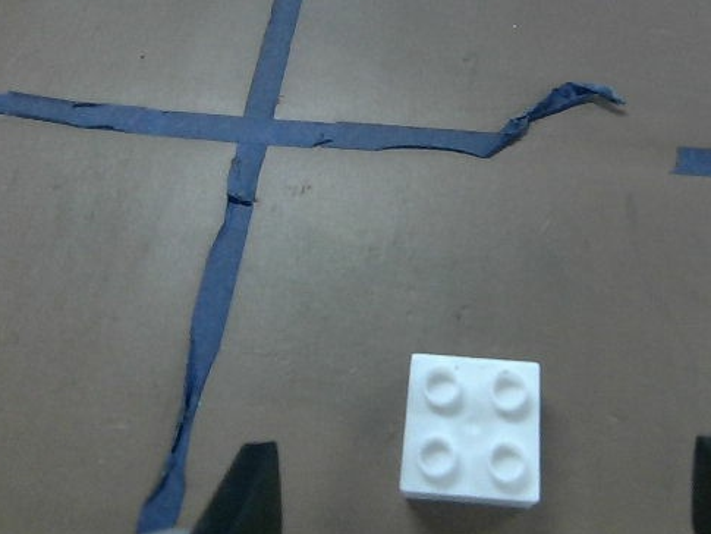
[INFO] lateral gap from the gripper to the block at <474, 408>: Left 0.1 in.
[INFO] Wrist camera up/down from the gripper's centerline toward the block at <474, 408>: Up.
